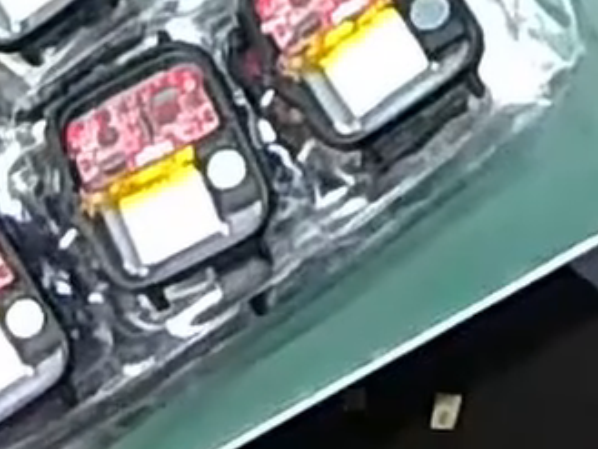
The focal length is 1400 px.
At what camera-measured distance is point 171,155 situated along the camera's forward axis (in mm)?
274

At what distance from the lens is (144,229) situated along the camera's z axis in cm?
27.4

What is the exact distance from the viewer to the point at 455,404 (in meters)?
0.621

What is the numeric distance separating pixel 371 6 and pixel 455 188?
73 millimetres

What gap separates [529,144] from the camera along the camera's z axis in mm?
332

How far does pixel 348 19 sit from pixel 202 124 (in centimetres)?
3.5

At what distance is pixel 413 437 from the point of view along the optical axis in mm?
625

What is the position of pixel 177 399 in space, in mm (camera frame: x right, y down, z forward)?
(-29, 41, 328)

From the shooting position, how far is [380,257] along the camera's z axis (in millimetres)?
331

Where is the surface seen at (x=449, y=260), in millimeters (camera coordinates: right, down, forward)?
(35, 8, 332)

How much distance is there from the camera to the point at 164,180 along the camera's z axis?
0.903ft

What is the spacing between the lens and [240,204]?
0.885 feet

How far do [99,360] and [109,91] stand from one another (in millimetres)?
53

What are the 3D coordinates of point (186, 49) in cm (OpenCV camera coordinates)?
(-2.2, -3.4, 27.5)

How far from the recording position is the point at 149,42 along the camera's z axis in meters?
0.278
